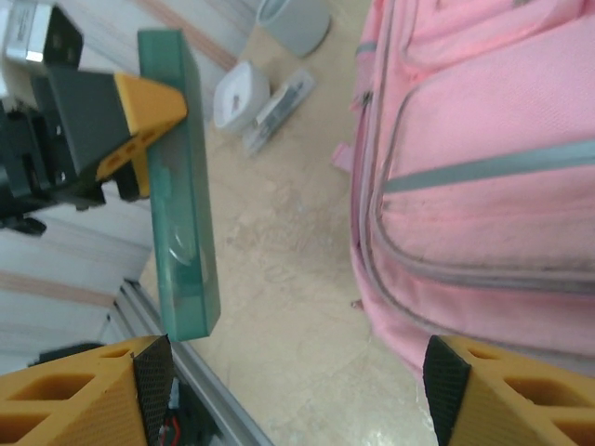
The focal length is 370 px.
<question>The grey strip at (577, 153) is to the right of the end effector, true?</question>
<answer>yes</answer>
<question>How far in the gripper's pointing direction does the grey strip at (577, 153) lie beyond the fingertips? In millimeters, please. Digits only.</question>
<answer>101</answer>
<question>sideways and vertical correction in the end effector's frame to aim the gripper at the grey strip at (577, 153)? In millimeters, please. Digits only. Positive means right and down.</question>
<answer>132, -23</answer>
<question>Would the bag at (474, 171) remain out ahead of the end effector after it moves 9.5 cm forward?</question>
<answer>yes</answer>
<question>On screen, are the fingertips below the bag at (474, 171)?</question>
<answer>yes</answer>
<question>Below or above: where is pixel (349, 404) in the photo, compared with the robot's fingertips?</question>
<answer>below</answer>
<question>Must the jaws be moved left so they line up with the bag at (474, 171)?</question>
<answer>no</answer>
